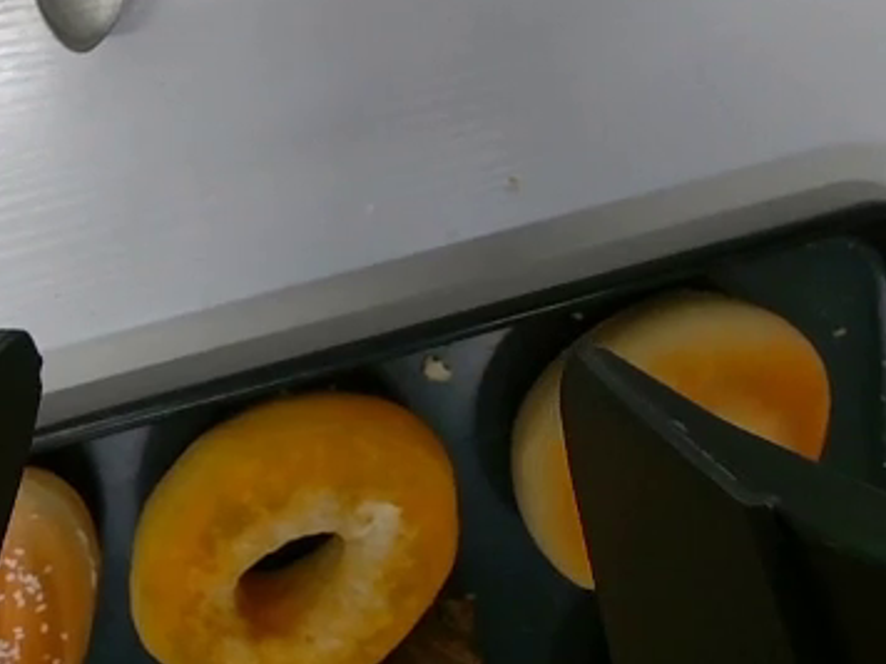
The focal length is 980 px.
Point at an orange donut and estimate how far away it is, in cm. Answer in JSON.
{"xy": [352, 471], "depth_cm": 25.7}
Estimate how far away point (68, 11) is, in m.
0.25
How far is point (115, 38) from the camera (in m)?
0.25
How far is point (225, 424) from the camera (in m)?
0.26
